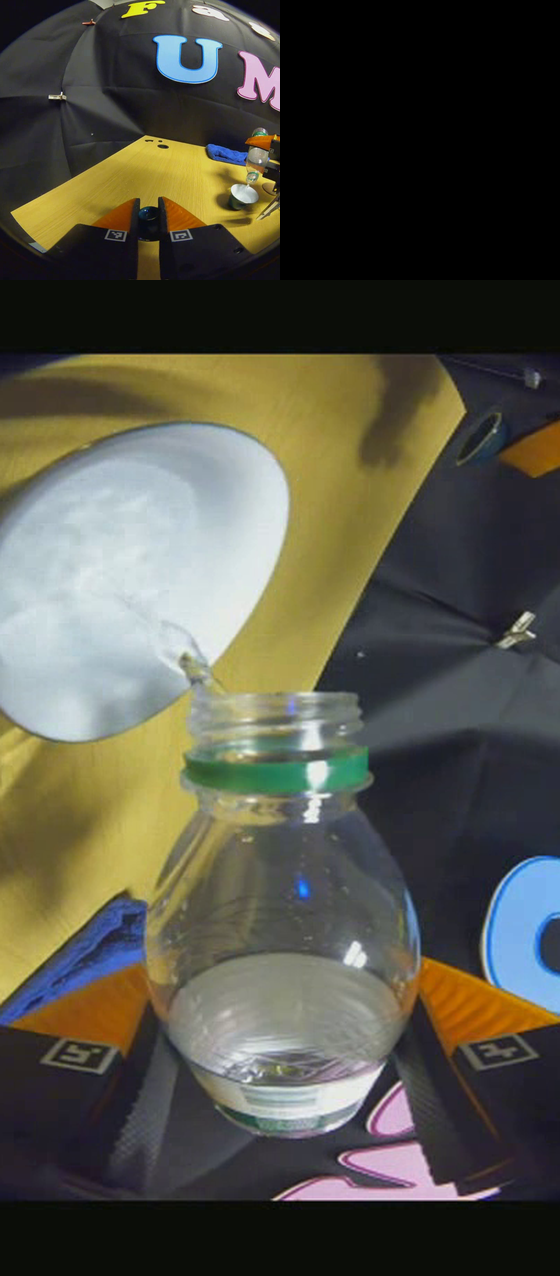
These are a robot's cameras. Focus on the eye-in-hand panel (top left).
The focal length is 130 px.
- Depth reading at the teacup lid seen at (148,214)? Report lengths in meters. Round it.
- About 0.10 meters from the camera.
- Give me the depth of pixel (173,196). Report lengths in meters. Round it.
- 0.25 meters from the camera.
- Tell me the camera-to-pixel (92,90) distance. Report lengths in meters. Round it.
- 0.61 meters, roughly.
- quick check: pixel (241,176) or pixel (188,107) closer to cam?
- Pixel (241,176) is the nearer one.
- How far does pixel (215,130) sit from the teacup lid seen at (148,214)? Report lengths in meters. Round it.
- approx 0.60 meters
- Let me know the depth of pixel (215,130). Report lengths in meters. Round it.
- It's 0.55 meters away.
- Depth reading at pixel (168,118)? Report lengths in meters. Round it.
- Approximately 0.63 meters.
